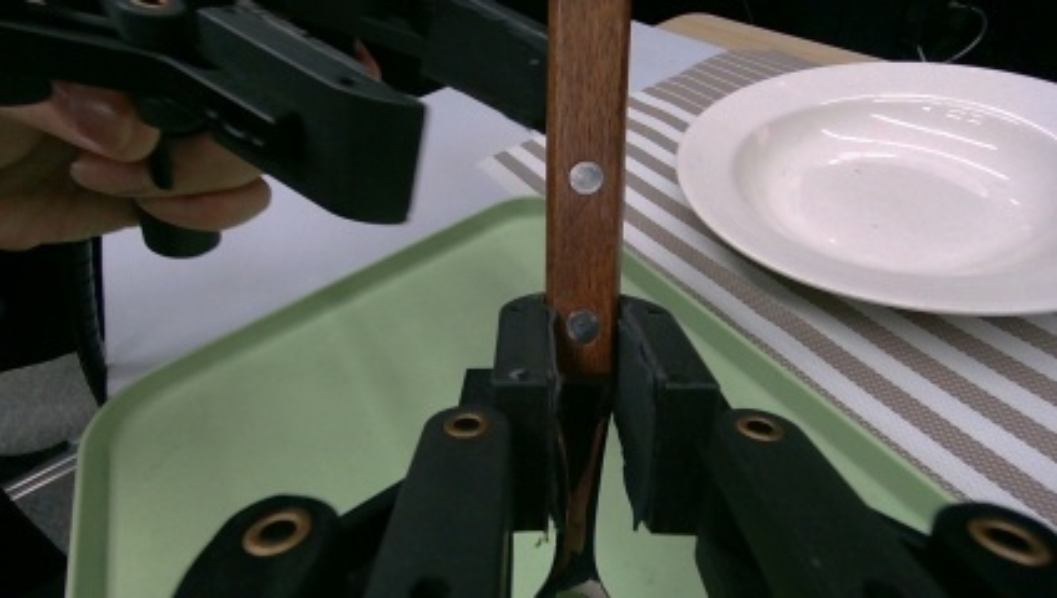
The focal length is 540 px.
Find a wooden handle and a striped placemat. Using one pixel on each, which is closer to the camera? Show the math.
Wooden handle: pixel (589, 33), depth ≈ 8.1 cm
Striped placemat: pixel (941, 379), depth ≈ 21.2 cm
Compare the depths: 8.1 < 21.2
Answer: wooden handle
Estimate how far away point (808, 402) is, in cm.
20.4
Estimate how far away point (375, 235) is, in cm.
34.6
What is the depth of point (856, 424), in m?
0.191
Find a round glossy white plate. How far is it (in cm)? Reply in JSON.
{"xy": [868, 170], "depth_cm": 30.0}
